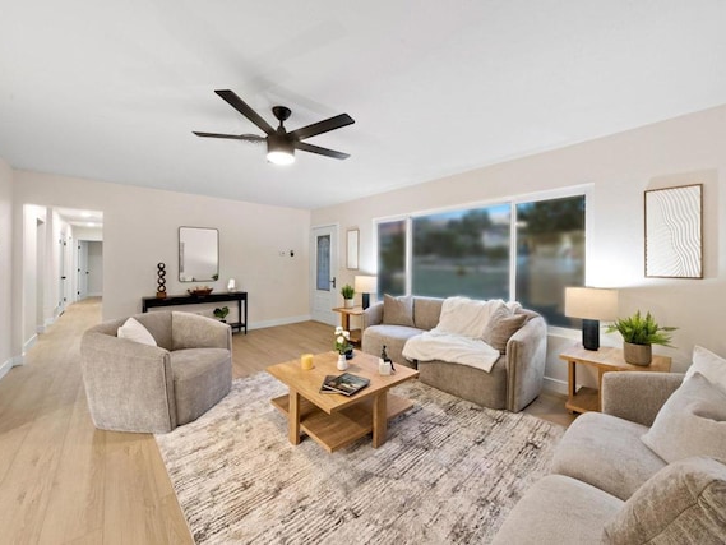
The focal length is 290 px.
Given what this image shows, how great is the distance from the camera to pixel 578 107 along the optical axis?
87.8 inches

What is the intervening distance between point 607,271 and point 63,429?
4.82 m

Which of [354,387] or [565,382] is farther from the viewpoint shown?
[565,382]

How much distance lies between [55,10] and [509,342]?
3528 mm

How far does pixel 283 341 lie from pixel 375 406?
9.95 ft

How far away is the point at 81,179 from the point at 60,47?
331cm

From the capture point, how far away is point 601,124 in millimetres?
2490

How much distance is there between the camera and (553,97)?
2088 mm

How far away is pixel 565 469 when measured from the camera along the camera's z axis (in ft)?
4.16

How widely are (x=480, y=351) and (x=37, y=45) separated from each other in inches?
146

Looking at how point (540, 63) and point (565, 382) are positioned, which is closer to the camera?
point (540, 63)

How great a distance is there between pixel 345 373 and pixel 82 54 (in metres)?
2.58

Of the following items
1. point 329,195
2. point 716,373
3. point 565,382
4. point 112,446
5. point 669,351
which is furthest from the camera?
point 329,195

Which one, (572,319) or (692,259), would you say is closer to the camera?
(692,259)

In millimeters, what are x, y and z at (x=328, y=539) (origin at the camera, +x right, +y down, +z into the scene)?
(-166, 1277, 1392)

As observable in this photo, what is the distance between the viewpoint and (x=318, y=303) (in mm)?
6282

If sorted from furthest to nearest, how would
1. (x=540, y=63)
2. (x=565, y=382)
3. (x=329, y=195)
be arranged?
(x=329, y=195) → (x=565, y=382) → (x=540, y=63)

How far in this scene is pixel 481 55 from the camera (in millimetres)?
1662

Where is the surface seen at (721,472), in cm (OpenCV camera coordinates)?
(81, 45, 67)

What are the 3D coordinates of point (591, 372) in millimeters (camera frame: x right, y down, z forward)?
(2209, 964, 2844)

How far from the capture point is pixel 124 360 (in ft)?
7.10

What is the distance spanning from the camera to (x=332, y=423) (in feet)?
6.93

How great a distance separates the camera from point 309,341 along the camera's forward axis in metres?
4.75
